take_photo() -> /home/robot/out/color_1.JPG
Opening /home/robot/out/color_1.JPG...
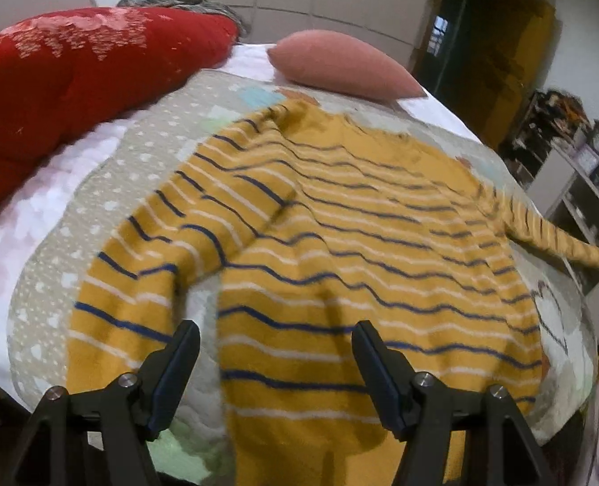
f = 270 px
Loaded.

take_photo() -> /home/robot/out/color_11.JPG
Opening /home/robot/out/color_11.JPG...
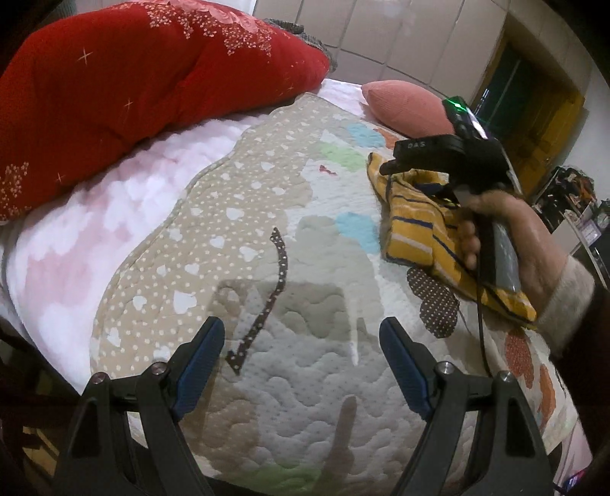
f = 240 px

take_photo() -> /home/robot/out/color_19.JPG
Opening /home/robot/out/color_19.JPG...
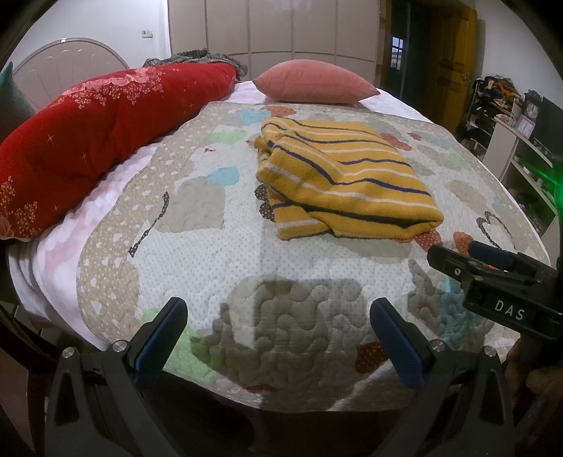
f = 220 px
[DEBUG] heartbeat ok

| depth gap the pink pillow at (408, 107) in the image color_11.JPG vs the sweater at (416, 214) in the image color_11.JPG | 0.275 m. |
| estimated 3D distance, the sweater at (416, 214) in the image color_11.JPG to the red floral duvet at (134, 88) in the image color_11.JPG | 0.346 m. |
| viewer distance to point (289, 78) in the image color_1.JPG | 0.614 m. |
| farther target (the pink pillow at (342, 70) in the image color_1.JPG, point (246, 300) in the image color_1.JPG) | The pink pillow at (342, 70) in the image color_1.JPG. |
